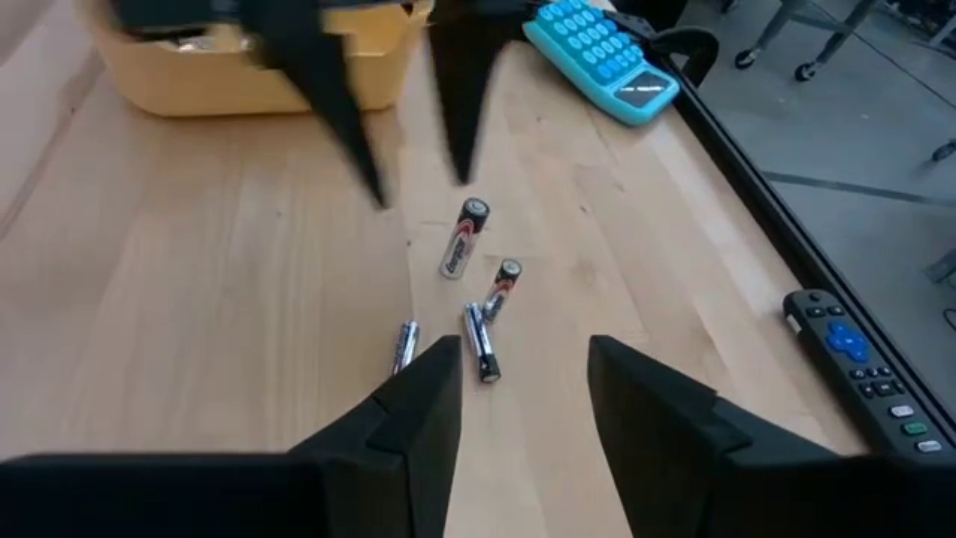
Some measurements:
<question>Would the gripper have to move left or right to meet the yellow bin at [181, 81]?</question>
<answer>Left.</answer>
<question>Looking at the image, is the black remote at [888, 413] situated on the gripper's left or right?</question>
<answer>Right.</answer>
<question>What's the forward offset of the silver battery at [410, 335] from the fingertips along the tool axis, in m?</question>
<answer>0.118 m.</answer>
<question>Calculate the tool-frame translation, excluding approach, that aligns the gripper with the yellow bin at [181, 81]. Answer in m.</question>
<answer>Left by 0.184 m, up by 0.061 m.</answer>
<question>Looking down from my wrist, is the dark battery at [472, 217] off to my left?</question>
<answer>Yes.</answer>
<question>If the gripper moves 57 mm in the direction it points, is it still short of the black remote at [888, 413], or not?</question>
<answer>Yes.</answer>
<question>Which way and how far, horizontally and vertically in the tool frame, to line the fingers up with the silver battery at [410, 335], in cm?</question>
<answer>Left by 4.6 cm, down by 5.8 cm.</answer>
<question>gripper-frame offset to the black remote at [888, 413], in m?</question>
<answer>Right by 0.220 m, down by 0.115 m, forward by 0.132 m.</answer>
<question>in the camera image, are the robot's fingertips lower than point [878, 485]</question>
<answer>No.</answer>
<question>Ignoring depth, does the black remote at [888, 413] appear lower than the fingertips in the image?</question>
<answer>Yes.</answer>
